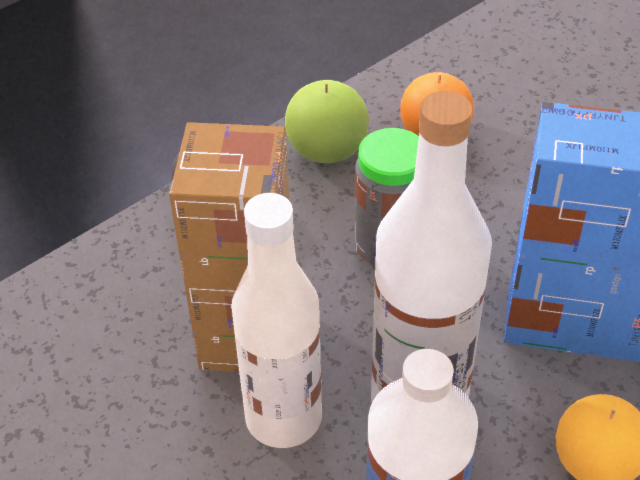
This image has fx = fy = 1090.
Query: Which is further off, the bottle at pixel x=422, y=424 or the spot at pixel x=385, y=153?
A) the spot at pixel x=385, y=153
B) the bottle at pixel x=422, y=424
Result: A) the spot at pixel x=385, y=153
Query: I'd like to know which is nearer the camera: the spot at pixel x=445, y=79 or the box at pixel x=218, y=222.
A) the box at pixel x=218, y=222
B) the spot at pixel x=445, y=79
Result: A) the box at pixel x=218, y=222
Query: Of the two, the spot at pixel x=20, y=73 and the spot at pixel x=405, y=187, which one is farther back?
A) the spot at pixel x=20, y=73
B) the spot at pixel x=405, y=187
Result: A) the spot at pixel x=20, y=73
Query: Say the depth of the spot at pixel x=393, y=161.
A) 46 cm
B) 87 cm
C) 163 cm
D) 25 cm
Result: B) 87 cm
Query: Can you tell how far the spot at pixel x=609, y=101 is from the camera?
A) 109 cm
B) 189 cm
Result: A) 109 cm
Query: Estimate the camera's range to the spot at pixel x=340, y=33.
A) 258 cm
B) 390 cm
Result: A) 258 cm
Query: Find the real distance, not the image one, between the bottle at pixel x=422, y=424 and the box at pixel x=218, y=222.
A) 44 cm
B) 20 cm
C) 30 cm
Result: B) 20 cm
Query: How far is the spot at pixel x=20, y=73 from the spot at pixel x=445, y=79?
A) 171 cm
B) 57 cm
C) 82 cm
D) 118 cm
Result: A) 171 cm
